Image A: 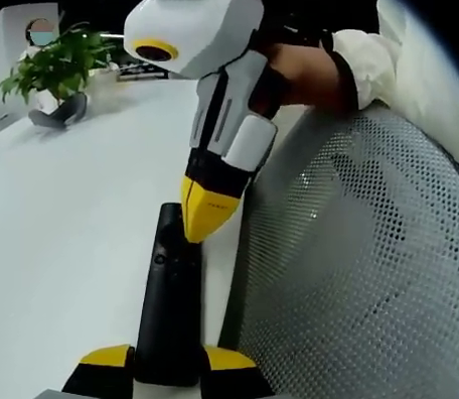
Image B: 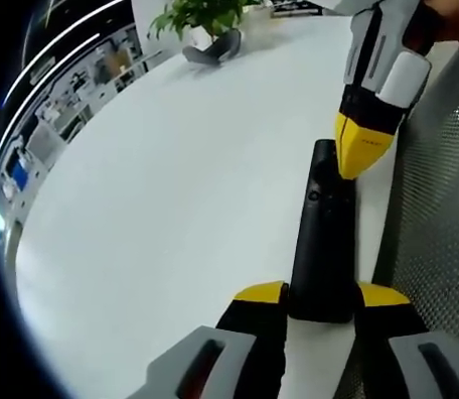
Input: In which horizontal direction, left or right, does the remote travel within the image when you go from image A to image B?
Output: right
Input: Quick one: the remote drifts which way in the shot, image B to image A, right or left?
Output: left
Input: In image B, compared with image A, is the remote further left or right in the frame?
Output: right
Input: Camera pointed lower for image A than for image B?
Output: no
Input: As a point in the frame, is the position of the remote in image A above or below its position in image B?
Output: below
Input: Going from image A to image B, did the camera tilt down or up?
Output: down
